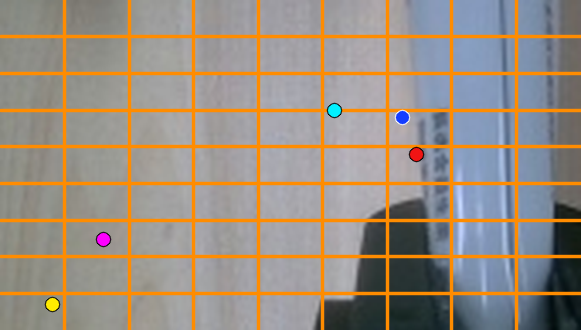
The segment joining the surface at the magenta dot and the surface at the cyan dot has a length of 6.8 centimetres.
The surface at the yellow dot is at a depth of 20.0 centimetres.
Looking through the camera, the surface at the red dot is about 18.6 centimetres away.
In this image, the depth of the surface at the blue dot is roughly 18.5 centimetres.
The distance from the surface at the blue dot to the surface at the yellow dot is 10.2 centimetres.
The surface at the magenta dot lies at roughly 19.9 centimetres from the camera.
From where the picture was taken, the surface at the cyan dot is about 18.9 centimetres away.
